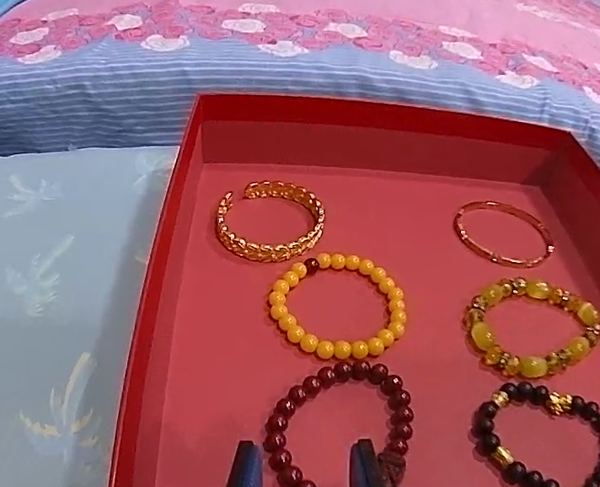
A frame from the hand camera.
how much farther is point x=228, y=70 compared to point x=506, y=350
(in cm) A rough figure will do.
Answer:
13 centimetres
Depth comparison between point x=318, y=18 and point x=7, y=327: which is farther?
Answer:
point x=318, y=18
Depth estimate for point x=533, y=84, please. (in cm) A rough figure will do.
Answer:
40 centimetres
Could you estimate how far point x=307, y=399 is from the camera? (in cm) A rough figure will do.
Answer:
20 centimetres
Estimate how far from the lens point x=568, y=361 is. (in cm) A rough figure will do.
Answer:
22 centimetres
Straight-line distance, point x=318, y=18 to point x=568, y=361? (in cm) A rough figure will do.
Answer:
37 centimetres
